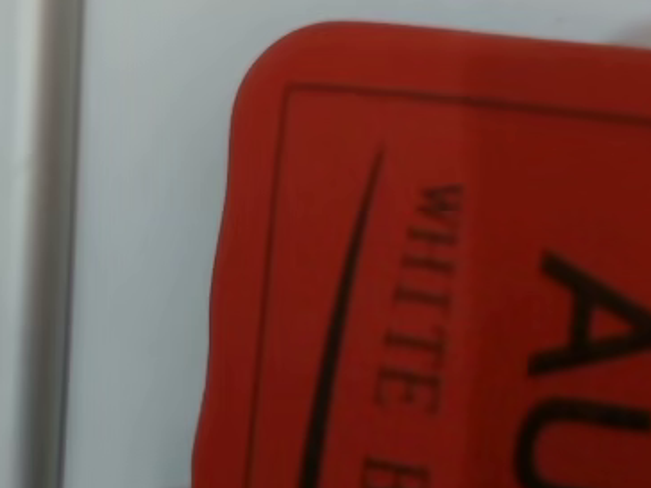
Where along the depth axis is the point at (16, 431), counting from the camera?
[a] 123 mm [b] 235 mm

[a] 123 mm

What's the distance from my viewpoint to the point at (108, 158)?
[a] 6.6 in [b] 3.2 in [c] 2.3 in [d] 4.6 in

[d] 4.6 in

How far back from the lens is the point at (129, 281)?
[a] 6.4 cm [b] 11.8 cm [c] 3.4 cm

[b] 11.8 cm

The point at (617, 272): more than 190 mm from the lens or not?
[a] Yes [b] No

[b] No

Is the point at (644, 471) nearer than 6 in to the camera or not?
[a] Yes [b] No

[a] Yes

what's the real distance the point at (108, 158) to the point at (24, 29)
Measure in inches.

0.6 in

